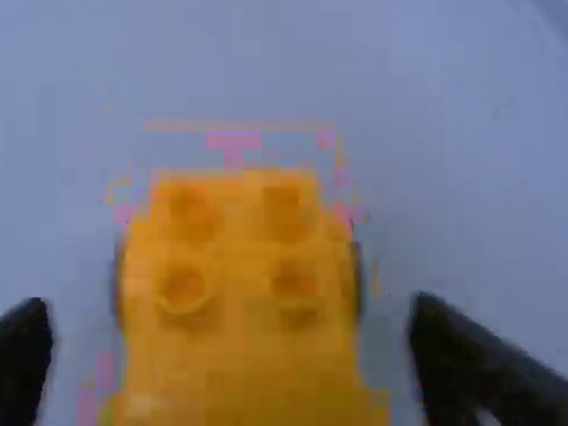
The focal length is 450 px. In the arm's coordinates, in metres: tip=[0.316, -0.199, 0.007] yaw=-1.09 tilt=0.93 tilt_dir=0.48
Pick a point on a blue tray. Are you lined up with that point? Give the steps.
Blue tray: at (25, 37)
Spot straight below the gripper: (231, 338)
Gap right in the picture ~ -0.083 m
Gap up in the picture ~ 0.114 m
Picture right, in the arm's axes = (cos(yaw), sin(yaw)) = (cos(-1.09), sin(-1.09)) = (0.462, -0.887)
Picture up, in the arm's axes = (-sin(yaw), cos(yaw)) = (0.887, 0.462)
Move = gap right * picture right + gap up * picture up = -0.083 * (0.462, -0.887) + 0.114 * (0.887, 0.462) = (0.063, 0.126) m
New position = tip + move = (0.316, -0.199) + (0.063, 0.126) = (0.379, -0.073) m
Length of the move = sqrt(0.063**2 + 0.126**2) = 0.141 m
Lined up (within 0.02 m)? 0.141 >= 0.02, so no
